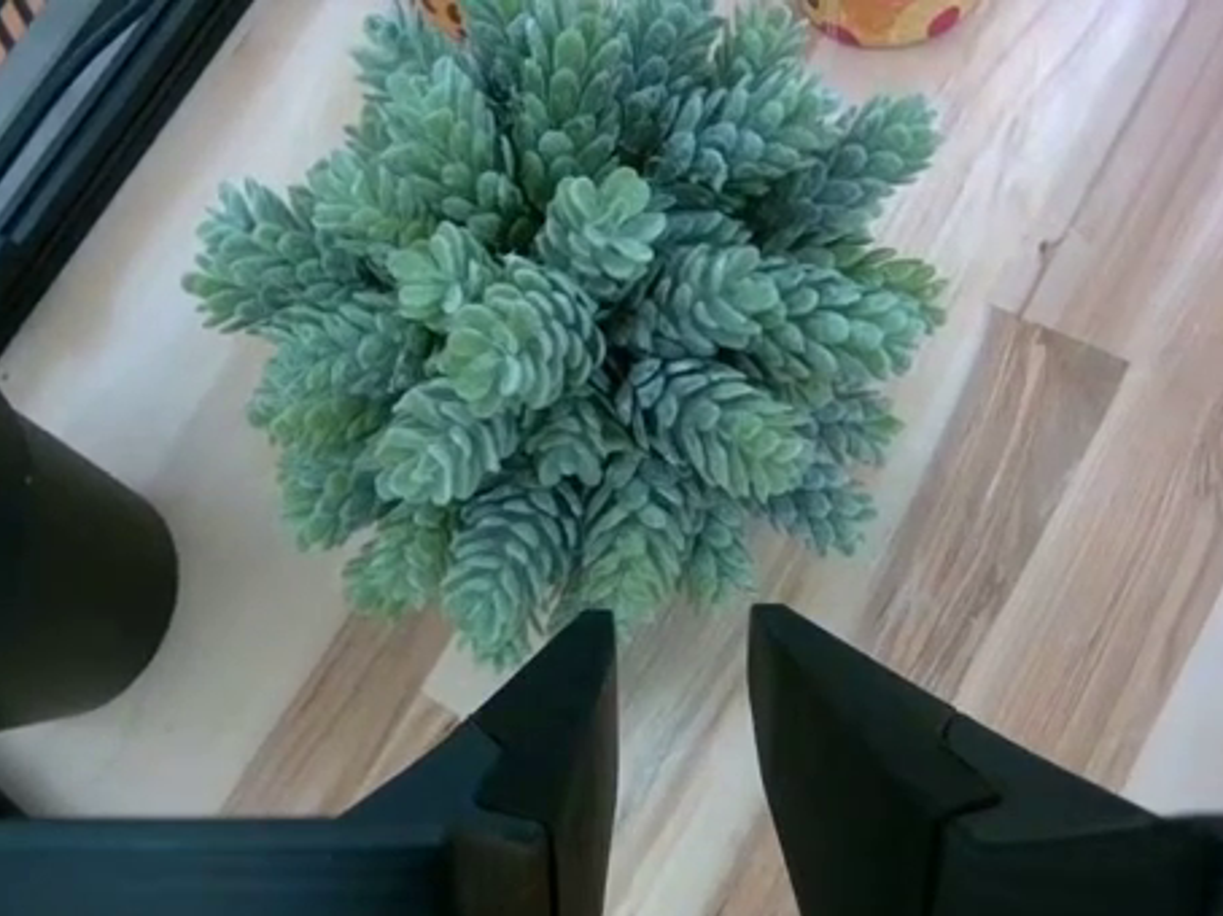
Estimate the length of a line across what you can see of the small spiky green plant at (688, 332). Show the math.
True span ≈ 12.3 cm
Edges: (254, 332), (928, 332)
Span in pixels = 928 − 254 = 674 px
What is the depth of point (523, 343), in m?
0.129
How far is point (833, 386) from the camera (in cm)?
16.4
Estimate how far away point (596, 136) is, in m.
0.152
